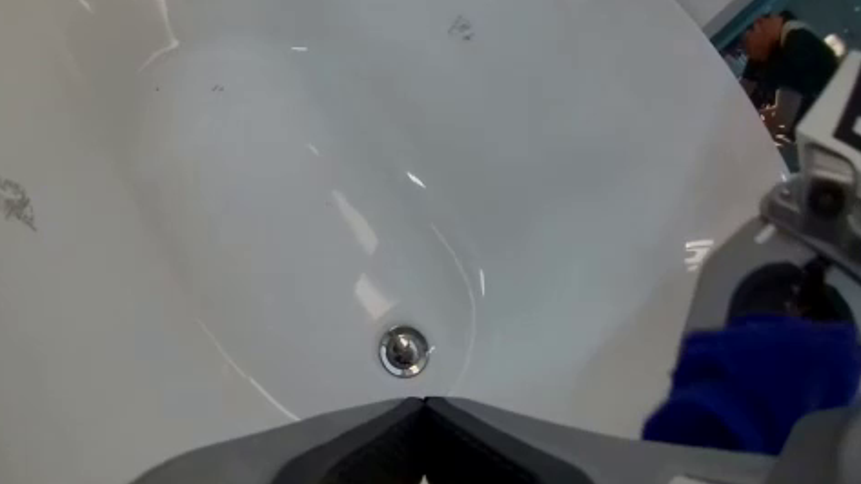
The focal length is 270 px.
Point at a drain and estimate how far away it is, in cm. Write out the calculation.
Pixel: (405, 348)
Endpoints: (404, 326), (404, 377)
Span in pixels = 377 - 326 = 51 px
Real span ≈ 6.7 cm
Depth = focal length * real span / span in pixels = 270 * 6.7 / 51 = 35.5 cm
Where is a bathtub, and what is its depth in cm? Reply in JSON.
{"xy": [206, 170], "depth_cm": 32.8}
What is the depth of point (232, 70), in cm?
35.4
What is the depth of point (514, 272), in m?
0.356
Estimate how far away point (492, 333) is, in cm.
35.7
